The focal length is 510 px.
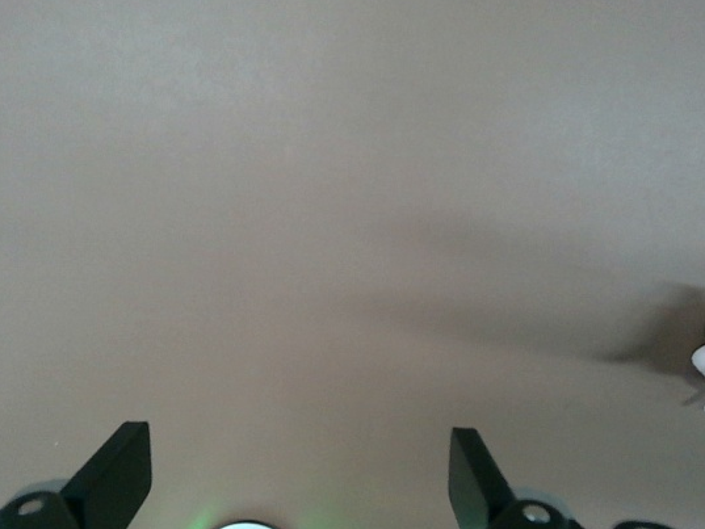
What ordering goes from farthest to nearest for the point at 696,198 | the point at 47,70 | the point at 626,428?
the point at 626,428 → the point at 696,198 → the point at 47,70

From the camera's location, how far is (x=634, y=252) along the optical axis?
634 millimetres

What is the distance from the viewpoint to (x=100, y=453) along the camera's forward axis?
0.13 meters

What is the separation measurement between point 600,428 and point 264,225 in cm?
51.6

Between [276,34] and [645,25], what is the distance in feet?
1.35

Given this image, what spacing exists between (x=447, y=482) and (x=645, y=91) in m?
0.55

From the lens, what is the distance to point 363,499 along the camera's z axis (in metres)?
0.70

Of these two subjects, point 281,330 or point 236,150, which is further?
point 281,330

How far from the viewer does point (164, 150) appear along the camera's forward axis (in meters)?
0.59

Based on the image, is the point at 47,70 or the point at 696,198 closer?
the point at 47,70

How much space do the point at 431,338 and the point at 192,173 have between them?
0.36m

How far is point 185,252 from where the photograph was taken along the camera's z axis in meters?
0.62

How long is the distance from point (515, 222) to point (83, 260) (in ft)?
1.75

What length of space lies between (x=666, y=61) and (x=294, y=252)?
0.48 m

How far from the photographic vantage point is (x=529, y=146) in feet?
1.98

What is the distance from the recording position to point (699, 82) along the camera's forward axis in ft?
1.94

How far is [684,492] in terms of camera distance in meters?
0.71

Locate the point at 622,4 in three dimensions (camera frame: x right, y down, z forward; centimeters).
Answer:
(29.8, -28.7, 57.0)

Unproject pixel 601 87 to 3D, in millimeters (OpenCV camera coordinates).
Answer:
(284, -202, 590)

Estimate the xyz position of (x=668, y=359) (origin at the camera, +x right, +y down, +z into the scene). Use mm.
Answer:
(406, 122, 665)

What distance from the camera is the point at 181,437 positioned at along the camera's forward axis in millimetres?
672

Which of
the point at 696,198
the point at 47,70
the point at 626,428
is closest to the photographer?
the point at 47,70

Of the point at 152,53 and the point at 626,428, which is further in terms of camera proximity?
the point at 626,428
